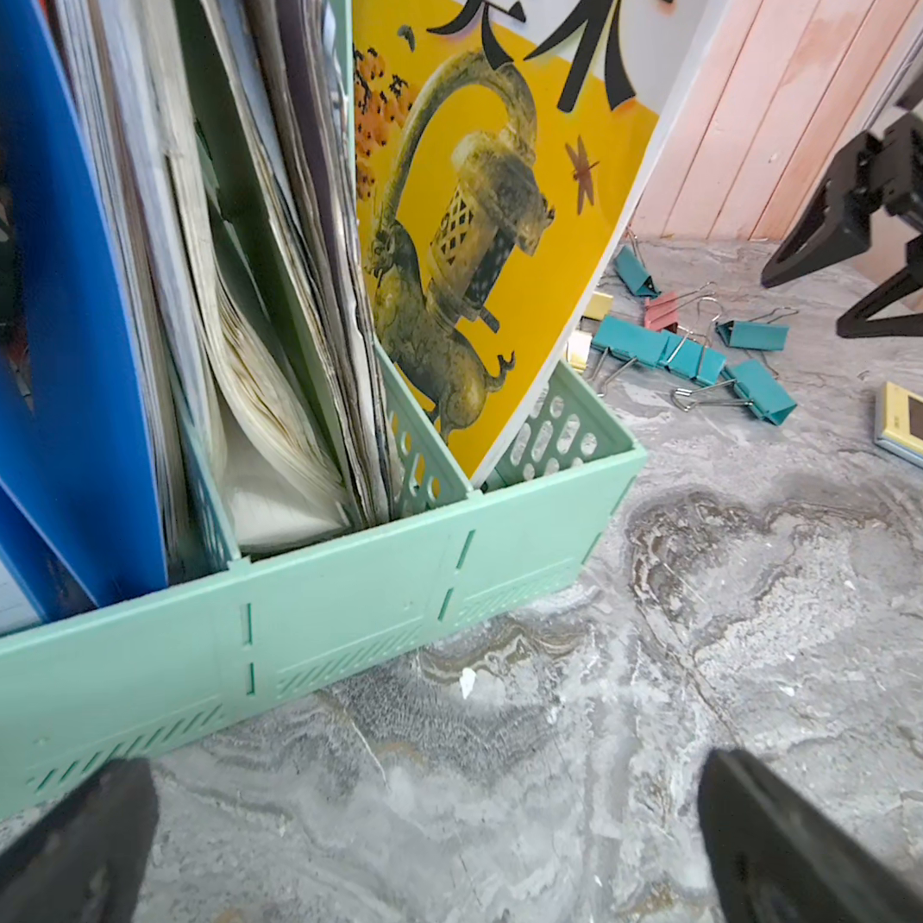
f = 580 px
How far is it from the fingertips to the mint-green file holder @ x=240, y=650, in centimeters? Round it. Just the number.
11
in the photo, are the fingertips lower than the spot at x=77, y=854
no
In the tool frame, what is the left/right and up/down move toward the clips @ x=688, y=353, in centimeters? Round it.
right by 19, down by 5
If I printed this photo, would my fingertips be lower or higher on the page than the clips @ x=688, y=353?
lower
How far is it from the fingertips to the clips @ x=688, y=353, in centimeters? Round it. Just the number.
40
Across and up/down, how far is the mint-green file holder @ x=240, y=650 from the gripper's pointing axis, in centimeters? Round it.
left by 6, down by 5
